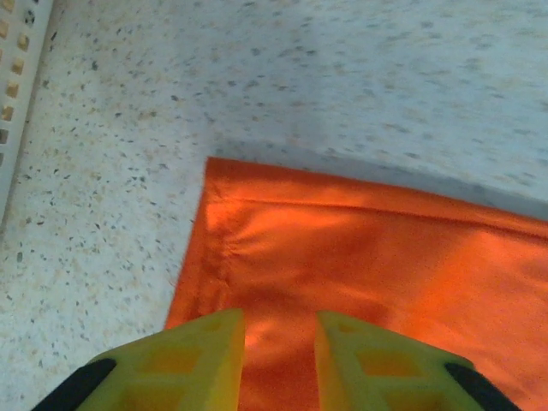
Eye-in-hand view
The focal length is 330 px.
- distance from camera to the spot at 94,60: 6.5 in
- camera depth of the spot at 487,318: 5.8 in
- the spot at 531,271 range from camera: 5.7 in
